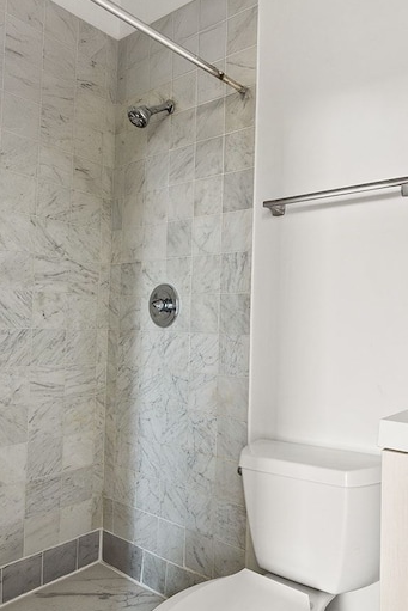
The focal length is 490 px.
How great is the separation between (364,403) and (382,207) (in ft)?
1.78

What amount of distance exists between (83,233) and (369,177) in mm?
1177

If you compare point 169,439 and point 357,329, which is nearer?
point 357,329

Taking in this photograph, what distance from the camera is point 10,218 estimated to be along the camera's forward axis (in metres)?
1.83

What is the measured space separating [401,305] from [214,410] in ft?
2.41

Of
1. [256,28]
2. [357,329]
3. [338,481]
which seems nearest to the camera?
[338,481]

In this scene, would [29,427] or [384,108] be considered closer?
[384,108]

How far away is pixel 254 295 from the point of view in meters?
1.59

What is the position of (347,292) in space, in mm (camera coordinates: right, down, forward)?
(413, -36, 1366)

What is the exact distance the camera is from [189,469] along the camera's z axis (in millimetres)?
1740

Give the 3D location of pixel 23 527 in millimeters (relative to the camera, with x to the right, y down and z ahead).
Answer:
(-634, 800, 1839)

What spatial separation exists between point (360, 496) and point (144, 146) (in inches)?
60.4

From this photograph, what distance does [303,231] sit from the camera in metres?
1.48

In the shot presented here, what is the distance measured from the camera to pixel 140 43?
210 centimetres

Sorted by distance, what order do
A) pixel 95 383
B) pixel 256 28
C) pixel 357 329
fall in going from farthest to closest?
pixel 95 383, pixel 256 28, pixel 357 329

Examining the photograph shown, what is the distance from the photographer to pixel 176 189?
187cm

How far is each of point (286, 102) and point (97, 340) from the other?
1177 millimetres

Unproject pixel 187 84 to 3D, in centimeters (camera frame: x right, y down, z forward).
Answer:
(-5, -82, 187)

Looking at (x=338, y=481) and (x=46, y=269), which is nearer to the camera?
(x=338, y=481)

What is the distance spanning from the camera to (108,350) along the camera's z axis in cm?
212

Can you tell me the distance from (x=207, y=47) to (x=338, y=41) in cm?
57

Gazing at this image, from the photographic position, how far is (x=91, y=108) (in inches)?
82.6

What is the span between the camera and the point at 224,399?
1.64 m
